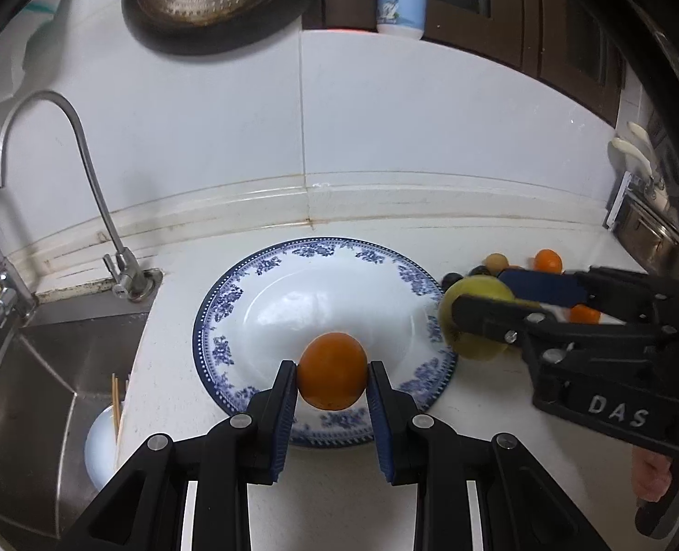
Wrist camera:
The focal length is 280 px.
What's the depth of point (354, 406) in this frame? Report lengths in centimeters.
~17.1 cm
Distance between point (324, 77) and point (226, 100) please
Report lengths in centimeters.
~11.2 cm
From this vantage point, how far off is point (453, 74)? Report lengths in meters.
~0.270 m
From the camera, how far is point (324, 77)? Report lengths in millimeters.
~262 mm
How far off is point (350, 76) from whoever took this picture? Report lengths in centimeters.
~26.5 cm
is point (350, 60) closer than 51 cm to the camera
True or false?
true
